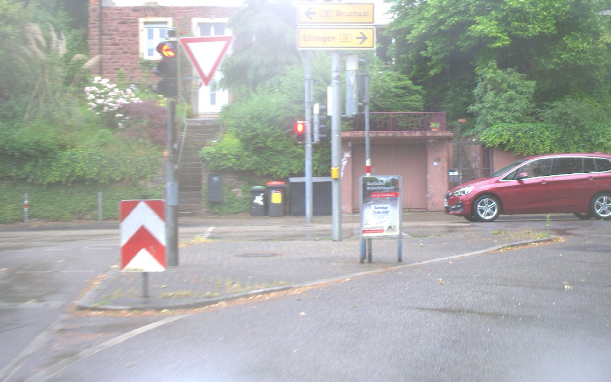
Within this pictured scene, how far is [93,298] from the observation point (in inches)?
453

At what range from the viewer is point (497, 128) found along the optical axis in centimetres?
3340

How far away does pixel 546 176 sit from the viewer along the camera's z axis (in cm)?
2550

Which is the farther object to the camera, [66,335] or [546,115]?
[546,115]

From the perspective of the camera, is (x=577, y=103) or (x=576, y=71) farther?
(x=576, y=71)

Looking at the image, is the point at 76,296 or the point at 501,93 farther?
the point at 501,93

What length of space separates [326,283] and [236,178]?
2073 centimetres

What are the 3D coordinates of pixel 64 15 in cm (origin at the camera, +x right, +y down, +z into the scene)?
(-924, -658, 4218)

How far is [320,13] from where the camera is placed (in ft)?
64.3

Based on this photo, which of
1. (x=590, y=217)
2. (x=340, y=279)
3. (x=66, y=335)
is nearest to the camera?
(x=66, y=335)

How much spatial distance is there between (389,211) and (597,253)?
128 inches

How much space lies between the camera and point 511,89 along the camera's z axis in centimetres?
3439

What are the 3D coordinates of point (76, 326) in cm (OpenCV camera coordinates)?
(-238, 145, 1140)

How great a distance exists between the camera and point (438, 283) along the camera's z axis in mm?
13027

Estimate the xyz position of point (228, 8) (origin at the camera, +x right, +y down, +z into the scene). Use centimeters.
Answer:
(-283, -673, 4132)

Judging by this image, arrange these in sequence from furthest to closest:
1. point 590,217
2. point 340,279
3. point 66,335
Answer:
point 590,217 > point 340,279 > point 66,335

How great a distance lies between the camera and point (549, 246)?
17.6 meters

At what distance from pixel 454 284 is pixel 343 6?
804 centimetres

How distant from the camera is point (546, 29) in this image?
34.4 meters

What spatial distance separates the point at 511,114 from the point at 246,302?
23491 millimetres

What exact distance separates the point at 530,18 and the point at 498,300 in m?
24.2

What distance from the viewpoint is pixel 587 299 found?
11770mm

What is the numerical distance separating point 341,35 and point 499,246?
191 inches
